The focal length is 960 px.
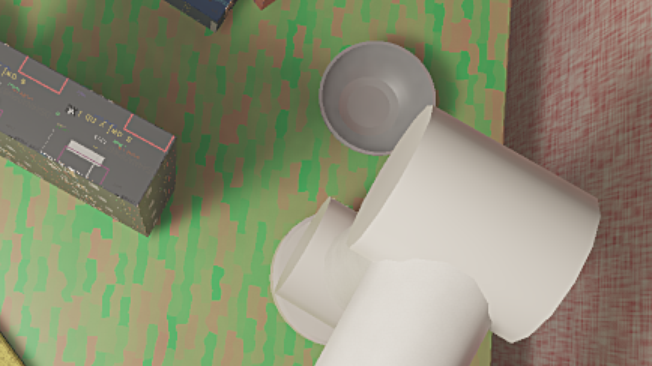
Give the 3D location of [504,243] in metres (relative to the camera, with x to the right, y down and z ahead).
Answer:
(0.091, 0.031, 0.518)

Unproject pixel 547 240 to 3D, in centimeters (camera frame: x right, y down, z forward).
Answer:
(11.3, 2.9, 52.1)

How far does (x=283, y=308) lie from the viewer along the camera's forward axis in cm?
88.6

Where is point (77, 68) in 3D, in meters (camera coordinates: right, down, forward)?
(-0.243, -0.112, 0.916)

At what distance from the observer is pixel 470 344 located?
0.535 metres

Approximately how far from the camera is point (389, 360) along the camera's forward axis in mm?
519

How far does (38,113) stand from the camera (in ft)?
2.022

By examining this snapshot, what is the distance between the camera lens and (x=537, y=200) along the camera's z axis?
52.7 centimetres

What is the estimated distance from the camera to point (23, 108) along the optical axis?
2.018 feet

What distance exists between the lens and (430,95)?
36.43 inches

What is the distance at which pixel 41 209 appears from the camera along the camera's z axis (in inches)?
35.20

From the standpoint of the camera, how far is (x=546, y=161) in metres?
1.057
